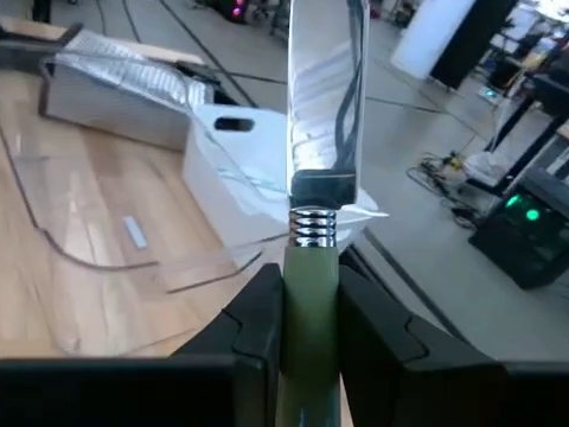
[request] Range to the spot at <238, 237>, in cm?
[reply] Roughly 35.5 cm.
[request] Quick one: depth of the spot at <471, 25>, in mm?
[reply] Close to 4243 mm.
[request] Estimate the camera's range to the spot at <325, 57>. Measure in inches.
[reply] 3.8 in from the camera.
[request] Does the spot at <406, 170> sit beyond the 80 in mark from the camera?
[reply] Yes
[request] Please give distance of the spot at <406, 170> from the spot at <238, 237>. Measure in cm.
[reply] I get 308.1 cm.
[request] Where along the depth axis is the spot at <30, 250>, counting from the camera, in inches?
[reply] 11.5 in.
